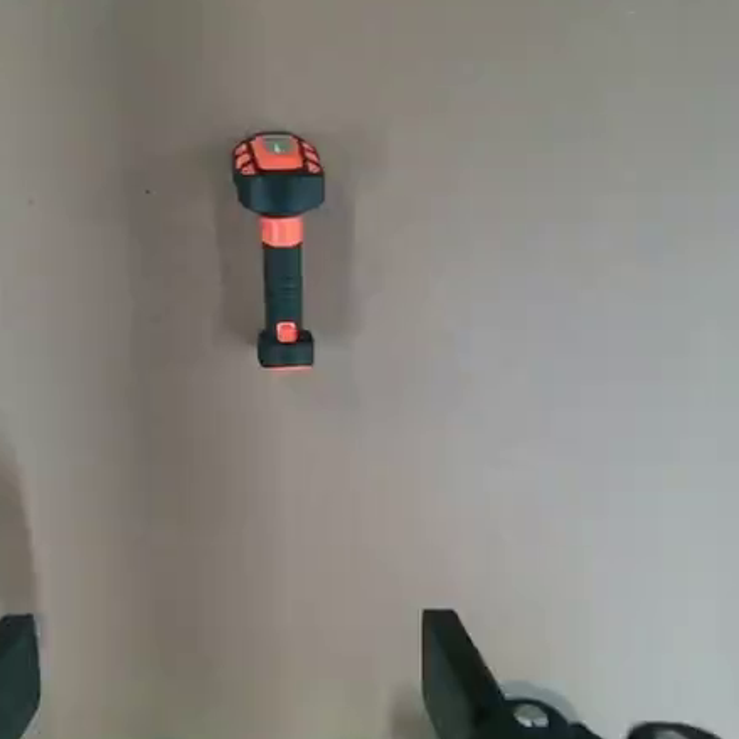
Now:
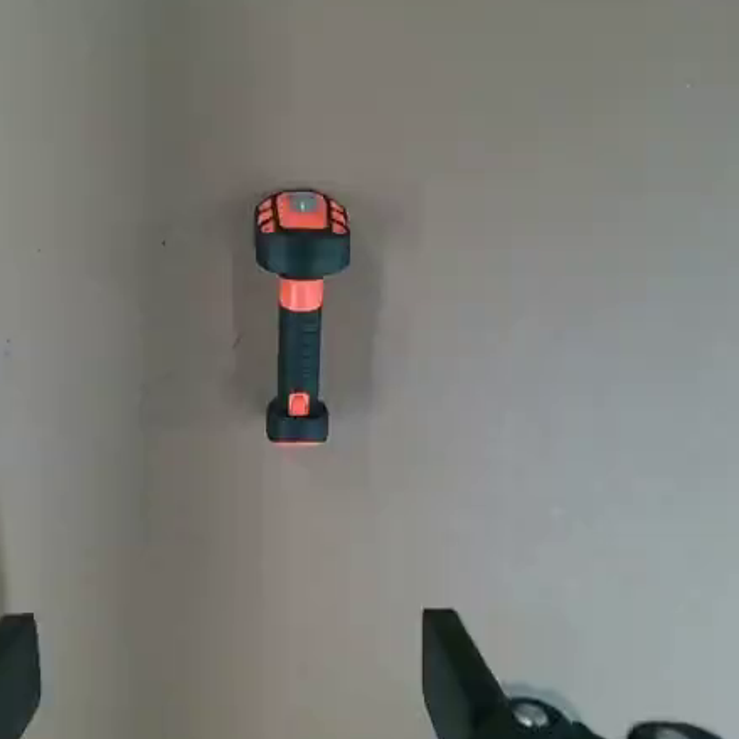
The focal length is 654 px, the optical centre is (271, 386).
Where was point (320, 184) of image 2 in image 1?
[292, 125]
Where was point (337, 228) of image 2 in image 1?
[311, 167]
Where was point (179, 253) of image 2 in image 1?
[163, 199]
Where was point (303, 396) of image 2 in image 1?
[290, 325]
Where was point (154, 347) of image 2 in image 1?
[146, 290]
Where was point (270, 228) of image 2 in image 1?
[249, 170]
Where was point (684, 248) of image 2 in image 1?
[629, 164]
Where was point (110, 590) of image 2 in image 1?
[124, 517]
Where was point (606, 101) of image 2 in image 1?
[554, 28]
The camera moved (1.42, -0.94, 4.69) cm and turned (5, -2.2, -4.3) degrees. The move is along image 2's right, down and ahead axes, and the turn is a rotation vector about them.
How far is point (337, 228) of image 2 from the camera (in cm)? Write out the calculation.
In image 1: (311, 167)
Lens distortion: small
With the camera's turn undone = (311, 167) rotated by (-5, 2.2, 4.3) degrees = (349, 233)
Disparity in x = 349 - 337 = 12 px
Pixels from centre = 349 - 271 = 78 px
Depth = (focal length · move right - pixels from centre · move ahead) / disparity = (654 · 1.42 - 78 · 4.69) / 12 = (928.68 - 365.82) / 12 = 562.86 / 12 = 46.9 cm
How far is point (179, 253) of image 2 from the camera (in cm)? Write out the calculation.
In image 1: (163, 199)
Lens distortion: small
With the camera's turn undone = (163, 199) rotated by (-5, 2.2, 4.3) degrees = (202, 254)
Disparity in x = 202 - 179 = 23 px
Pixels from centre = 202 - 271 = -69 px
Depth = (focal length · move right - pixels from centre · move ahead) / disparity = (654 · 1.42 - (-69) · 4.69) / 23 = (928.68 - (-323.61)) / 23 = 1252.29 / 23 = 54.4 cm
